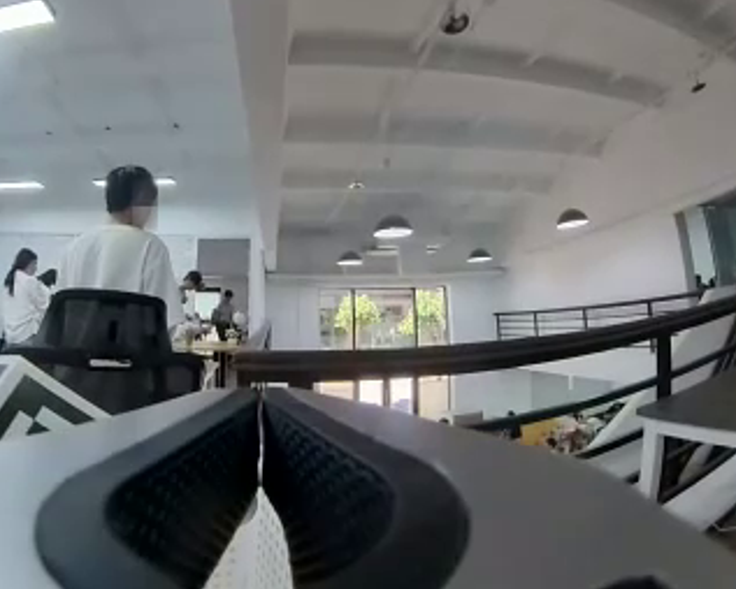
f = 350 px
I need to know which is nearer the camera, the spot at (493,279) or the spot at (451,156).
The spot at (451,156)
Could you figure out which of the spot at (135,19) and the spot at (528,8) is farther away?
The spot at (528,8)
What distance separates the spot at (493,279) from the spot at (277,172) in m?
About 6.16 m
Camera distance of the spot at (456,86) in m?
About 4.13 m
